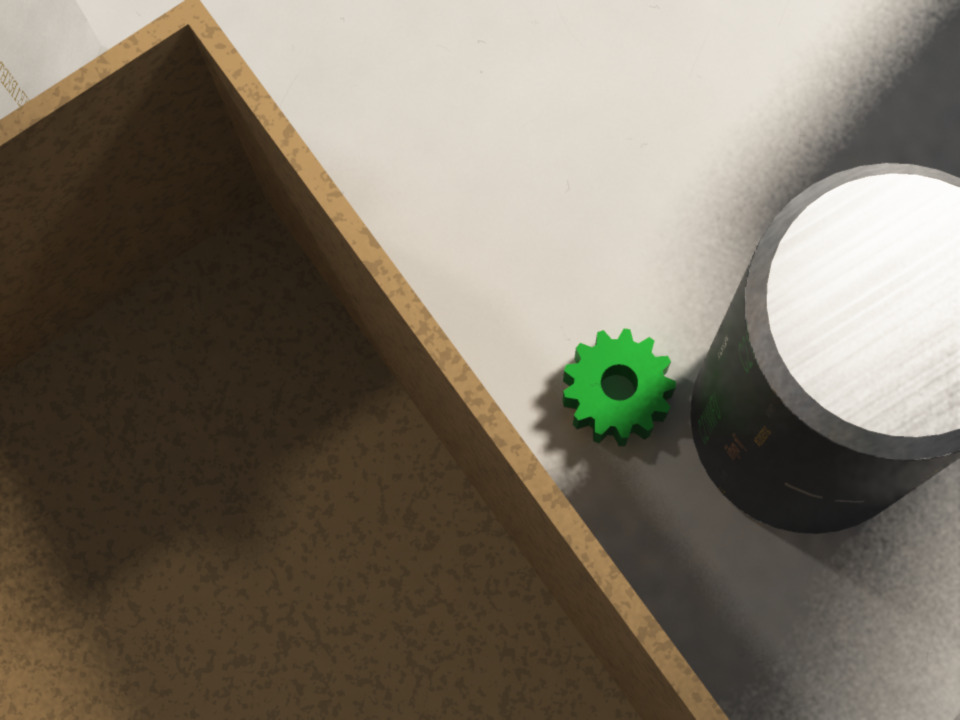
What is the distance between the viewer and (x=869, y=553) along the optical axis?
1.488ft

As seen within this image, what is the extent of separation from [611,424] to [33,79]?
0.187 m

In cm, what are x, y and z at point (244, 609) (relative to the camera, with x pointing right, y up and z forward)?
(-6.5, -6.9, 45.0)

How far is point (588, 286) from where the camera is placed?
1.555 feet

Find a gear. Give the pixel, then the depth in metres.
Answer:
(628, 366), 0.454 metres

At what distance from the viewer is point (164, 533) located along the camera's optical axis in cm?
45.6

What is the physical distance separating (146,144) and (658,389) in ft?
0.506

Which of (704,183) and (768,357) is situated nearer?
(768,357)

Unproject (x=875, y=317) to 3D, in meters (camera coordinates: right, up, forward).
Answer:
(0.084, 0.009, 0.344)

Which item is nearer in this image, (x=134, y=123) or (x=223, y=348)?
(x=134, y=123)

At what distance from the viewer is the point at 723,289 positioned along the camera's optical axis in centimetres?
47.3

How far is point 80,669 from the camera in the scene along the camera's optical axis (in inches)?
17.62

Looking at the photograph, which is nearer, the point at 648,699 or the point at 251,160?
the point at 648,699

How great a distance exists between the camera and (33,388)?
0.467 meters

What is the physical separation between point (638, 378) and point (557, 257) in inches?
1.86

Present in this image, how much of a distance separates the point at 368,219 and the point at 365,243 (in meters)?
0.129

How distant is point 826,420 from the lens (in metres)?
0.340

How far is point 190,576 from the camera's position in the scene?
0.453 meters
